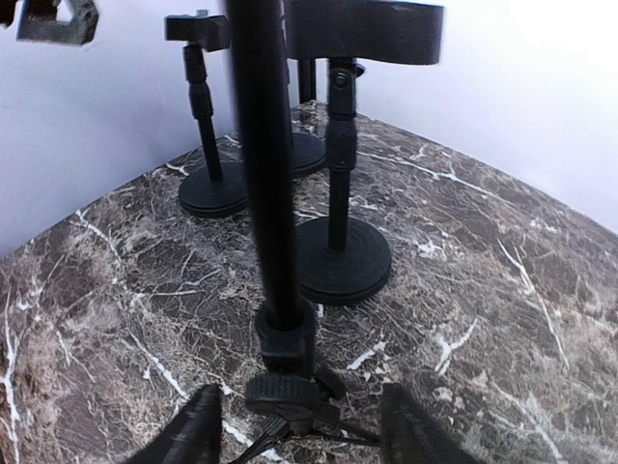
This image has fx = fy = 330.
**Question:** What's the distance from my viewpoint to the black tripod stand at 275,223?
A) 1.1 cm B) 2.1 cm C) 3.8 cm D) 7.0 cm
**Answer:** D) 7.0 cm

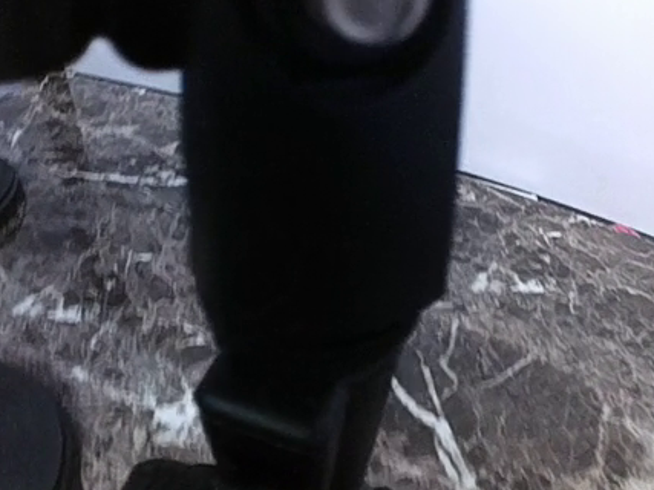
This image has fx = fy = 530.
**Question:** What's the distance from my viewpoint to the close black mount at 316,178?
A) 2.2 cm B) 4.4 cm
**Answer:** B) 4.4 cm

